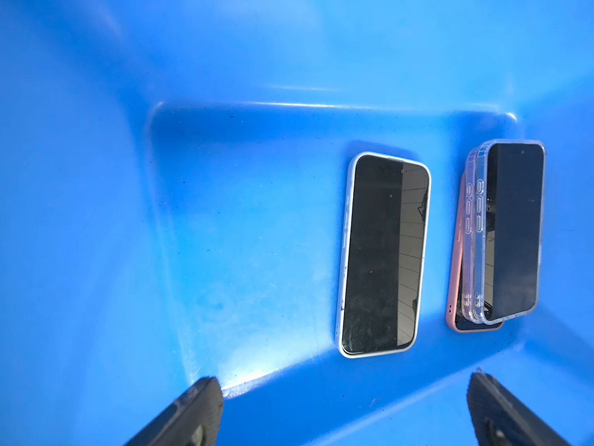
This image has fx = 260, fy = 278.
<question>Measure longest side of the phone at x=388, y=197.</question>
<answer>approx. 15.6 cm</answer>
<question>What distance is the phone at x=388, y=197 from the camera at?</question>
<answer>approx. 21.5 cm</answer>
